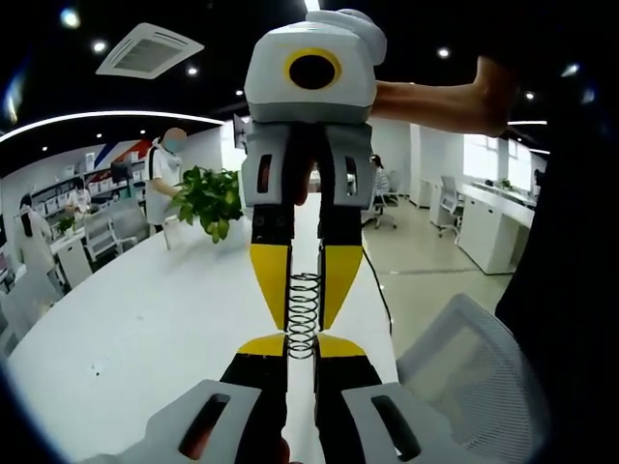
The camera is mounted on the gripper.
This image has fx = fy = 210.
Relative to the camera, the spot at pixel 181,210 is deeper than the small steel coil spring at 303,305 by 56.0 cm.
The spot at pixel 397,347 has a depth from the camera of 110.4 cm.
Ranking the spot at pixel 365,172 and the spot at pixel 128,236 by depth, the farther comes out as the spot at pixel 128,236.
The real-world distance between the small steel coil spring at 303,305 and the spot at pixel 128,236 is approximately 215.0 cm.
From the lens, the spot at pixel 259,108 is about 10.3 cm away.
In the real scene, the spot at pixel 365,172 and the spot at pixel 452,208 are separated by 302.5 cm, point to point.
